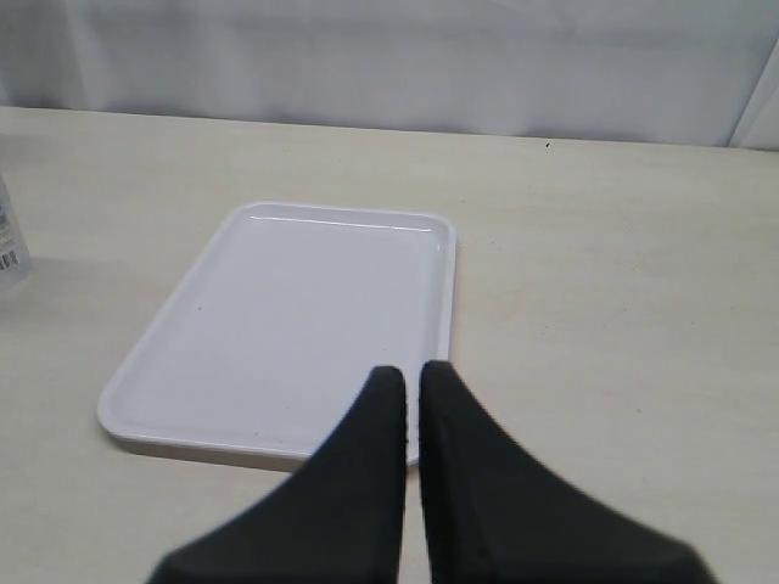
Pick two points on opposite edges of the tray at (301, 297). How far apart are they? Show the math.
True size ~ 20.0 cm
Opposite edges: (153, 320), (448, 343)
Size in pixels = sqrt((448 - 153)**2 + (343 - 320)**2) = 296 px
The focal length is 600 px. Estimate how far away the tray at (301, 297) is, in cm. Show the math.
Depth = focal length * true size / size in pixels = 600 * 20.0 / 296 = 40.5 cm
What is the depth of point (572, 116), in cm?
69.1
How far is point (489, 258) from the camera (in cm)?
49.4
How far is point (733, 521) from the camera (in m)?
0.304
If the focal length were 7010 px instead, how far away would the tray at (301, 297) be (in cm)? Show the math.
Depth = focal length * true size / size in pixels = 7010 * 20.0 / 296 = 473.6 cm
